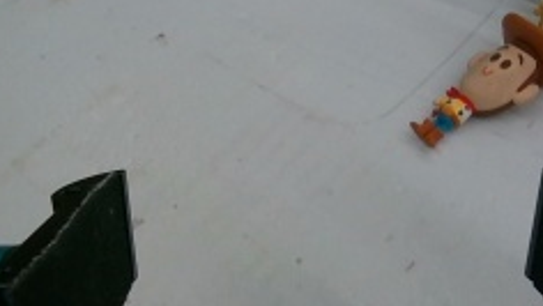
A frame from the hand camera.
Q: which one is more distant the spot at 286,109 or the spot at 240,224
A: The spot at 286,109 lies farther out.
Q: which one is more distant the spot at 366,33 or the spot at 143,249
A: The farther one is the spot at 366,33.
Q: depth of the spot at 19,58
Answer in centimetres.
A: 35.4 cm from the camera.
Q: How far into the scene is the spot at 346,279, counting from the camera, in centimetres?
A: The spot at 346,279 sits about 19.2 cm away.
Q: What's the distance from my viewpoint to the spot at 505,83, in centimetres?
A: Around 21.4 cm.
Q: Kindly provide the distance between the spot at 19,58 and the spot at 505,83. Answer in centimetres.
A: My estimate is 31.2 cm.
